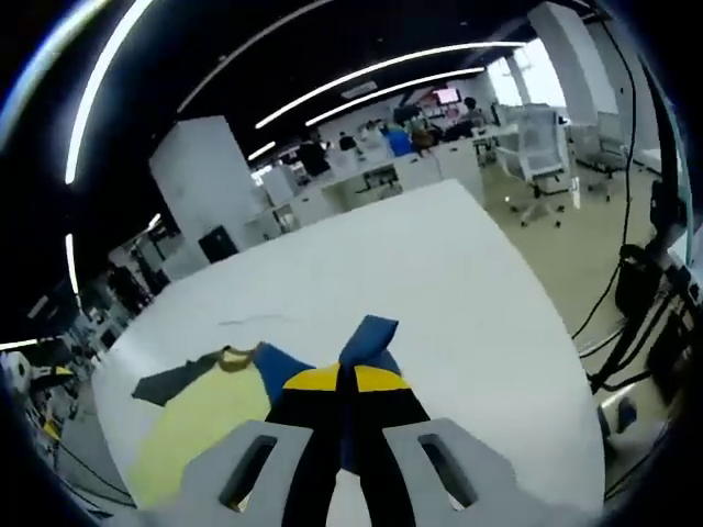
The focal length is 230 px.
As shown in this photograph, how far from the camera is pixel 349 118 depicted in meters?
5.185

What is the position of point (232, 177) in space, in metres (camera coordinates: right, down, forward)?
(-1.690, -1.275, 2.959)

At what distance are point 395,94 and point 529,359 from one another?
630.8 centimetres

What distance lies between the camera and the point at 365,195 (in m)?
4.085

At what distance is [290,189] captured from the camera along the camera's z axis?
2410 millimetres

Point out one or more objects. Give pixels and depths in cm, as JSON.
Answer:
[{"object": "table", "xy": [439, 264], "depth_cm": 40.4}, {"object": "blue sleeve", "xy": [368, 335], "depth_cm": 13.1}]

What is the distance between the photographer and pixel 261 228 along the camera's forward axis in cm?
313.9

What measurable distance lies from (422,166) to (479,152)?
2.412m

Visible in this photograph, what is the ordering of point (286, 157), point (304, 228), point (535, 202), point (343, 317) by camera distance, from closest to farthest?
point (343, 317)
point (304, 228)
point (535, 202)
point (286, 157)

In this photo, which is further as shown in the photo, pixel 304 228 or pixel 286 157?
pixel 286 157

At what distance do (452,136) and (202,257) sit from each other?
272.8 centimetres

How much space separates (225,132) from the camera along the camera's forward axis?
9.585ft

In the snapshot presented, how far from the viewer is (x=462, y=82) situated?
3.351 m

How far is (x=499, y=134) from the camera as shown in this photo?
160.7cm

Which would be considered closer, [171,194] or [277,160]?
[171,194]

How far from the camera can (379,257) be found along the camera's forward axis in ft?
1.719

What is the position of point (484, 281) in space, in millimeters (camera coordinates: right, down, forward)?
(213, 28, 315)

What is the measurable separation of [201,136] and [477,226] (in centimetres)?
359.5
